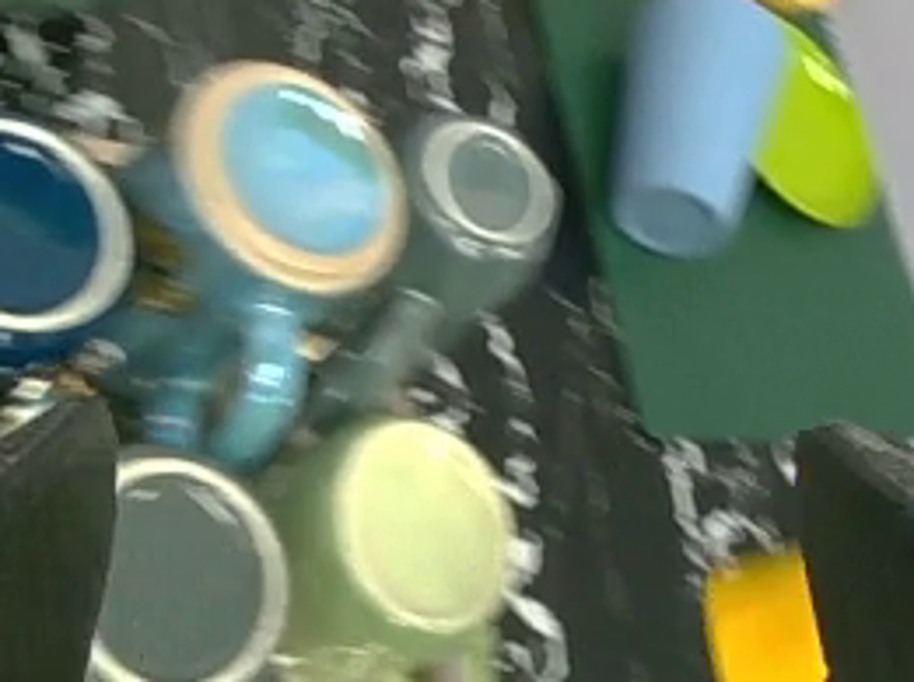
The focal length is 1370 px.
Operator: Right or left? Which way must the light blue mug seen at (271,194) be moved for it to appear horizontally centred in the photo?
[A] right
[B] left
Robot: A
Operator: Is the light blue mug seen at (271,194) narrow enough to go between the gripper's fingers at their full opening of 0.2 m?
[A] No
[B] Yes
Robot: B
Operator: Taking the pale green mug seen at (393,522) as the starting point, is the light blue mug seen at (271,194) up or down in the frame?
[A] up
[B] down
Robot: A
